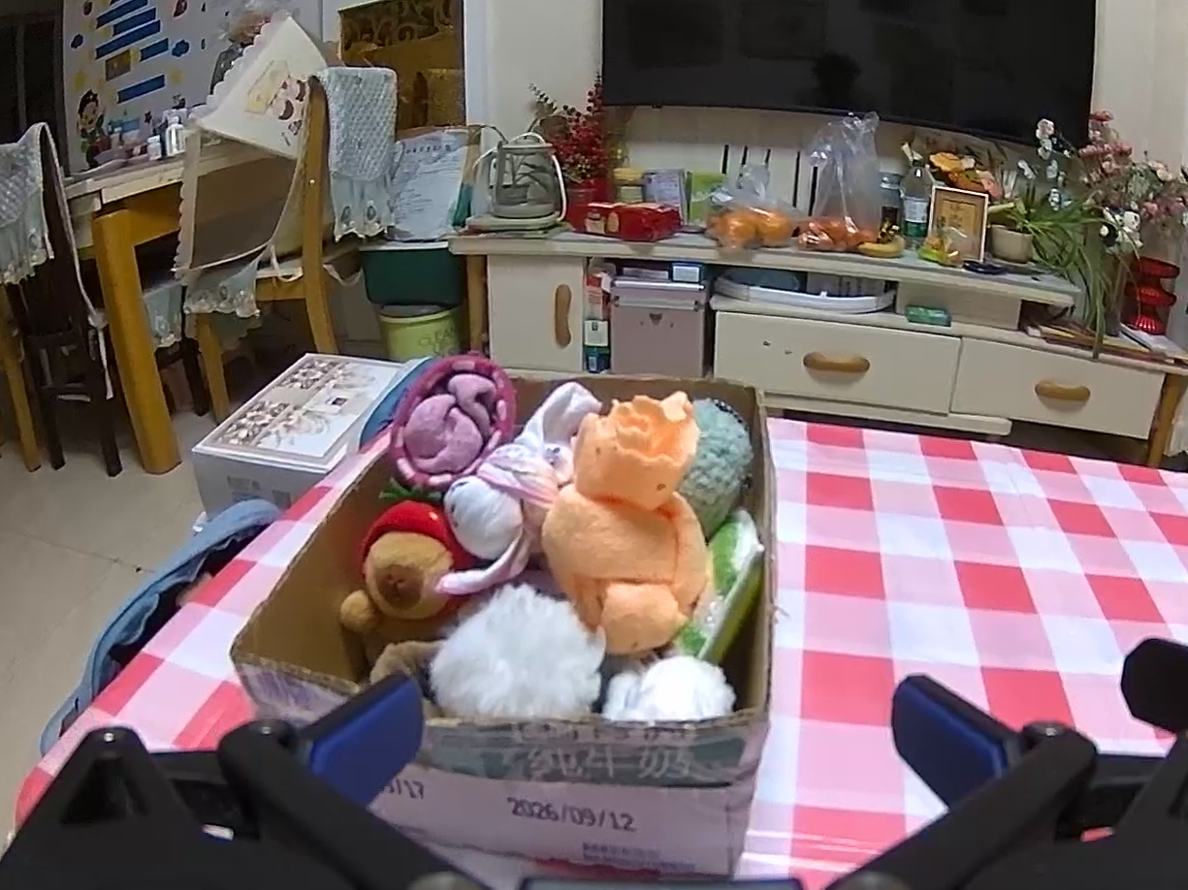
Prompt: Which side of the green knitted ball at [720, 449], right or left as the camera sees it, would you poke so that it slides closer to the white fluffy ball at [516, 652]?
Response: Right.

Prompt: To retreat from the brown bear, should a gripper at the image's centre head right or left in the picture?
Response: Right.

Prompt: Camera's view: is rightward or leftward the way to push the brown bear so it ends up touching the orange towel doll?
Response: Rightward.

